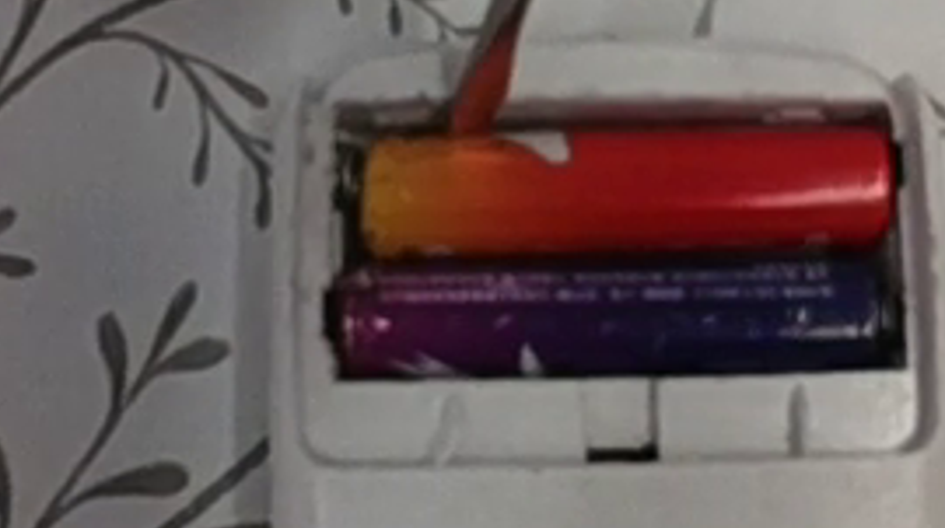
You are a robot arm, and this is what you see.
**Question:** So how long's the dark purple battery at (803,312)?
(A) 0.04 meters (B) 0.07 meters
**Answer:** A

**Question:** Need to know how long the red-orange battery at (572,190) is before moving on.
(A) 0.04 meters (B) 0.07 meters
**Answer:** A

**Question:** What's the camera's distance to the red-orange battery at (572,190)?
(A) 0.05 meters (B) 0.09 meters (C) 0.18 meters
**Answer:** B

